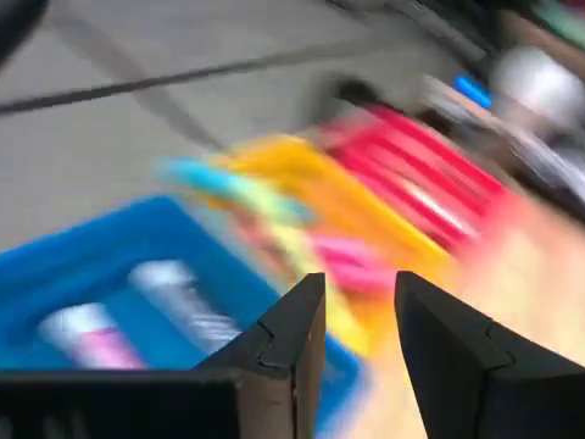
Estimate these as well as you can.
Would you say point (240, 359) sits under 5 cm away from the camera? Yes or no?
no

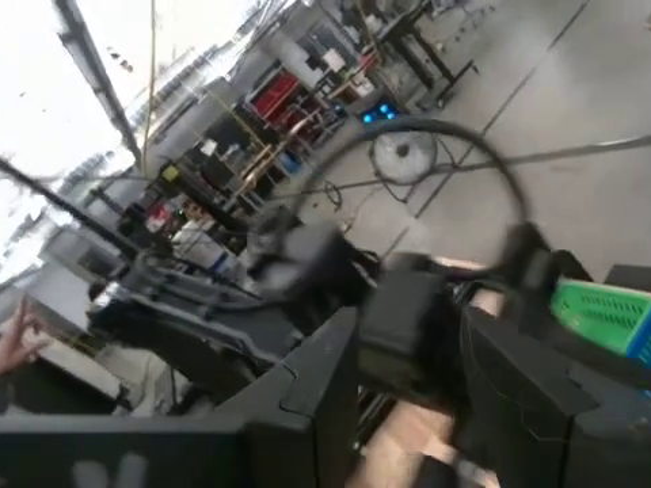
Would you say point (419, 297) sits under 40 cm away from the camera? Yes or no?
yes

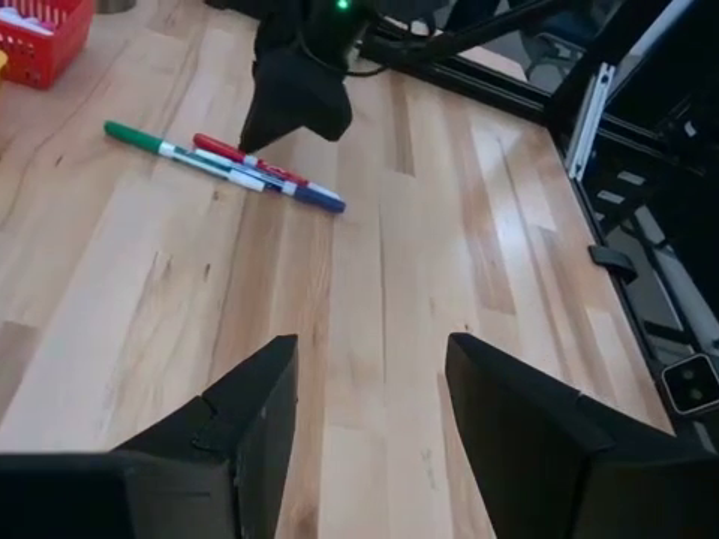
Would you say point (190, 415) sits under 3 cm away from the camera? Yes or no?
no

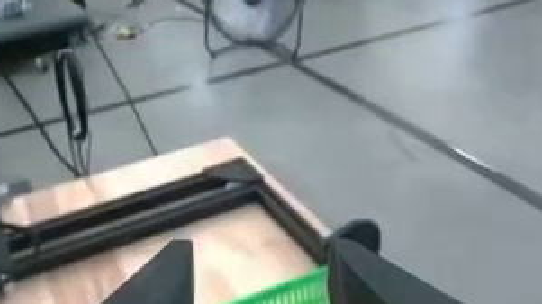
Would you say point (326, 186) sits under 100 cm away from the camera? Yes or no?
no

